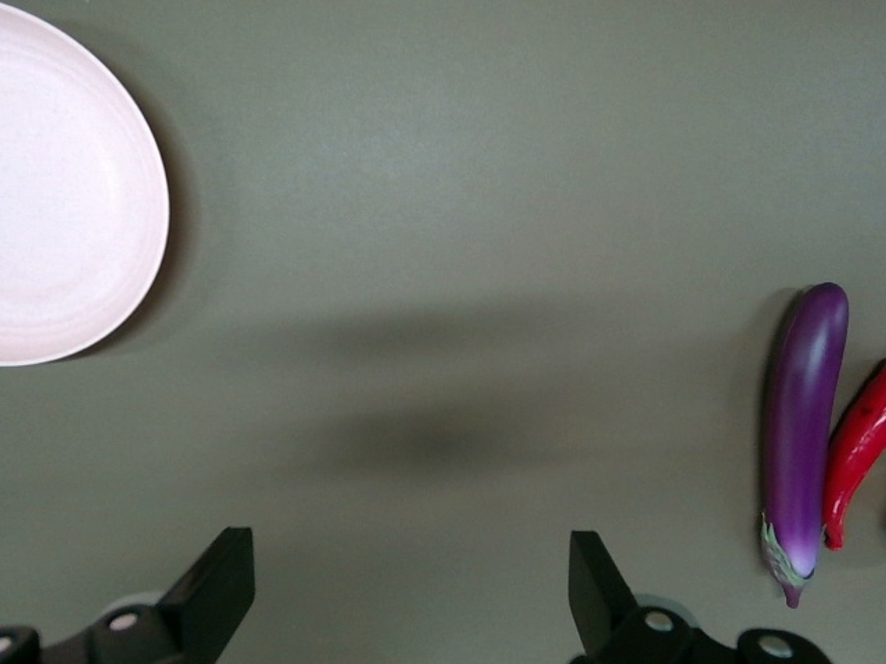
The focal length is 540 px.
To center the gripper on the shiny red chili pepper at 860,436, go left or right?

Right.

Am I, at my fingertips, closer than 18 centimetres to the pink plate at 85,194? True or false?

False.

State the distance between the gripper fingertips and the purple eggplant at 807,358.

32.0 centimetres.

After a 50 centimetres push forward along its pointing axis, is the end effector still shy of the shiny red chili pepper at 860,436? True or false?

False.

